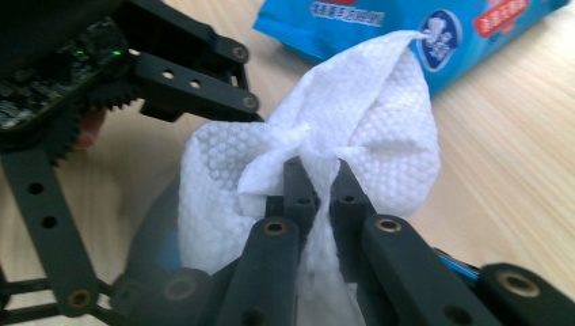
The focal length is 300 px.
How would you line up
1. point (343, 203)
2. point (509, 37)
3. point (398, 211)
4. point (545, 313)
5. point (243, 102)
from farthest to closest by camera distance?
point (509, 37) > point (243, 102) > point (398, 211) > point (343, 203) > point (545, 313)

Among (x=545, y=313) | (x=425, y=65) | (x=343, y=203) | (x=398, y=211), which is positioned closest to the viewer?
(x=545, y=313)

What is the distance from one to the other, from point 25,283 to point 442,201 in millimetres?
163

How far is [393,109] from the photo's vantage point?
0.101 meters

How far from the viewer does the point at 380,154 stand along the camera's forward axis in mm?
98

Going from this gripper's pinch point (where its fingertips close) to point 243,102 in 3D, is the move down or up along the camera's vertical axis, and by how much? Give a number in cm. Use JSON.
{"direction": "up", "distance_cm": 3.2}

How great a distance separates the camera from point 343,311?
74mm

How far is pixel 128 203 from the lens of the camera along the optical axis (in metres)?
0.153

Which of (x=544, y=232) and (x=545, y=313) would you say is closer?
(x=545, y=313)

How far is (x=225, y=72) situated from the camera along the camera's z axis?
0.132 metres

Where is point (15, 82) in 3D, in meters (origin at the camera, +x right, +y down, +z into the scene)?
(-0.075, -0.022, 0.081)

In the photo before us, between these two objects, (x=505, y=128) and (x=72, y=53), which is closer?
(x=72, y=53)

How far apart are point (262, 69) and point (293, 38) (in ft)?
0.105

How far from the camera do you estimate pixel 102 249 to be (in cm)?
13.9

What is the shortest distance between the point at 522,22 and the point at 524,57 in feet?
0.077

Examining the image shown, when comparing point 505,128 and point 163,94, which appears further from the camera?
point 505,128

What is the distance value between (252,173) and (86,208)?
0.116 m

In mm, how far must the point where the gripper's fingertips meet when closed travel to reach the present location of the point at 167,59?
78

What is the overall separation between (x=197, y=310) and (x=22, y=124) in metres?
0.075

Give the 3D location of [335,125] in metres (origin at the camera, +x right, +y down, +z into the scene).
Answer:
(0.016, -0.012, 0.099)

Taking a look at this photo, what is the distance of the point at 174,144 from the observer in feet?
0.570

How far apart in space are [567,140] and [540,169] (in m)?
0.029

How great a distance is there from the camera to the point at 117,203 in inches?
6.02

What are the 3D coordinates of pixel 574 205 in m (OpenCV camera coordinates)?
(0.138, 0.021, 0.141)

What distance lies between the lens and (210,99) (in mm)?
117

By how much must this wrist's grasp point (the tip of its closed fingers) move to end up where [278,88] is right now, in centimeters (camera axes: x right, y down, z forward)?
(-1.4, -5.5, 8.3)

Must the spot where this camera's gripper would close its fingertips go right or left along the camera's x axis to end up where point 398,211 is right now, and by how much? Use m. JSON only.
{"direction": "right", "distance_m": 0.028}
